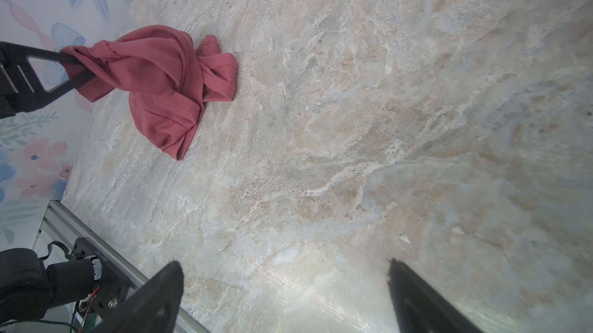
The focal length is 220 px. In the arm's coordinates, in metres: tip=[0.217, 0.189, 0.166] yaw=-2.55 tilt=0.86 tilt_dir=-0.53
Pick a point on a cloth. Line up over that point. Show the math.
Cloth: at (171, 77)
Going straight down, the gripper lands at: (351, 240)
Error right in the image: about -0.220 m
Error up in the image: about 0.205 m
Image right, in the arm's axes = (cos(yaw), sin(yaw)) = (cos(-2.55), sin(-2.55)) = (-0.830, -0.558)
Image up, in the arm's axes = (-sin(yaw), cos(yaw)) = (0.558, -0.830)
Move = error right * image right + error up * image up = -0.220 * (-0.830, -0.558) + 0.205 * (0.558, -0.830) = (0.297, -0.047) m
Target = tip + move = (0.217, 0.189) + (0.297, -0.047) = (0.514, 0.142) m
Distance to move = sqrt(0.297^2 + (-0.047)^2) = 0.301 m
Lined up before moving (within 0.02 m)? 0.301 >= 0.02, so no
